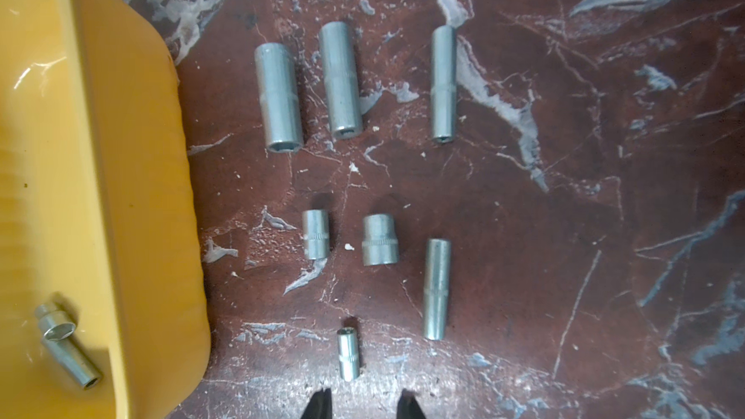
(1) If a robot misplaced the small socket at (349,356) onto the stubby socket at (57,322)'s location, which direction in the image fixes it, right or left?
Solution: right
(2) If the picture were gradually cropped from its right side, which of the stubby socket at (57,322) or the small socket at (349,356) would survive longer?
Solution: the stubby socket
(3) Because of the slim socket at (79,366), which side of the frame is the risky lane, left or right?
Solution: left
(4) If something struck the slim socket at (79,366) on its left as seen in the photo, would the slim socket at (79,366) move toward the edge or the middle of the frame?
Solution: the middle
